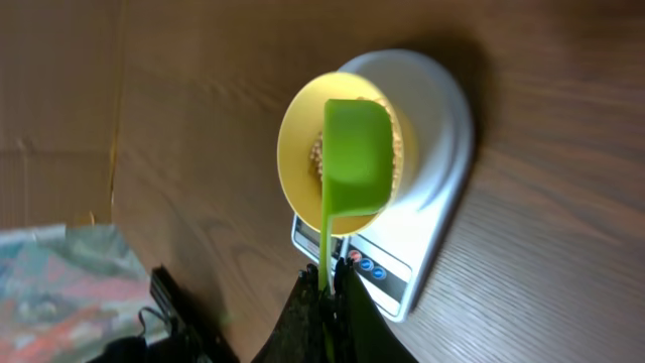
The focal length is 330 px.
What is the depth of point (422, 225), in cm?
25.8
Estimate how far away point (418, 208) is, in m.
0.249
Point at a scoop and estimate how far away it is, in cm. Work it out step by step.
Position in the image: (357, 131)
Endpoints: (322, 194), (389, 196)
Apparent size = sqrt((389 - 322)^2 + (196 - 194)^2) = 67 px
Real size: about 2.3 cm
Depth = focal length * real size / apparent size = 330 * 2.3 / 67 = 11.3 cm
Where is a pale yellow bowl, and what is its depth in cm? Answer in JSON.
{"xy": [341, 86], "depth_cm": 24.7}
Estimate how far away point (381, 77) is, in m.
0.259
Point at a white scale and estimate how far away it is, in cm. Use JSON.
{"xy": [393, 248], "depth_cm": 27.7}
